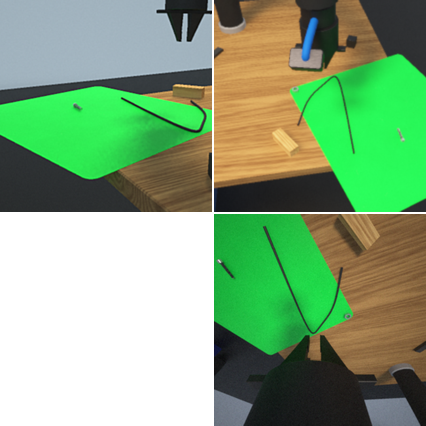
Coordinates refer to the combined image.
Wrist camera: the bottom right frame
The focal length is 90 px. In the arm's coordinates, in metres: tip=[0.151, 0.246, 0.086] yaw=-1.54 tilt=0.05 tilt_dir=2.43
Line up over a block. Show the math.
Block: at (360, 229)
Spot straight below the gripper: (318, 297)
Error right in the picture ≈ 0.066 m
Error up in the picture ≈ 0.122 m
Picture right, in the arm's axes = (cos(yaw), sin(yaw)) = (cos(-1.54), sin(-1.54)) = (0.031, -1.000)
Picture up, in the arm's axes = (-sin(yaw), cos(yaw)) = (1.000, 0.031)
Move = error right * picture right + error up * picture up = 0.066 * (0.031, -1.000) + 0.122 * (1.000, 0.031) = (0.124, -0.062) m
Target = tip + move = (0.151, 0.246) + (0.124, -0.062) = (0.275, 0.184) m
Distance to move = sqrt(0.124^2 + (-0.062)^2) = 0.139 m
Lined up already (within 0.02 m)? 0.139 >= 0.02, so no
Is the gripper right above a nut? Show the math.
Nut: at (348, 317)
Spot straight below the gripper: (318, 297)
Error right in the picture ≈ 0.082 m
Error up in the picture ≈ -0.055 m
Picture right, in the arm's axes = (cos(yaw), sin(yaw)) = (cos(-1.54), sin(-1.54)) = (0.031, -1.000)
Picture up, in the arm's axes = (-sin(yaw), cos(yaw)) = (1.000, 0.031)
Move = error right * picture right + error up * picture up = 0.082 * (0.031, -1.000) + (-0.055) * (1.000, 0.031) = (-0.052, -0.084) m
Target = tip + move = (0.151, 0.246) + (-0.052, -0.084) = (0.099, 0.162) m
Distance to move = sqrt((-0.052)^2 + (-0.084)^2) = 0.099 m
Lined up (within 0.02 m)? 0.099 >= 0.02, so no
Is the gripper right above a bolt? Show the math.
Bolt: at (224, 267)
Spot straight below the gripper: (318, 297)
Error right in the picture ≈ -0.196 m
Error up in the picture ≈ 0.067 m
Picture right, in the arm's axes = (cos(yaw), sin(yaw)) = (cos(-1.54), sin(-1.54)) = (0.031, -1.000)
Picture up, in the arm's axes = (-sin(yaw), cos(yaw)) = (1.000, 0.031)
Move = error right * picture right + error up * picture up = -0.196 * (0.031, -1.000) + 0.067 * (1.000, 0.031) = (0.061, 0.198) m
Target = tip + move = (0.151, 0.246) + (0.061, 0.198) = (0.212, 0.444) m
Distance to move = sqrt(0.061^2 + 0.198^2) = 0.207 m
Lined up (within 0.02 m)? 0.207 >= 0.02, so no
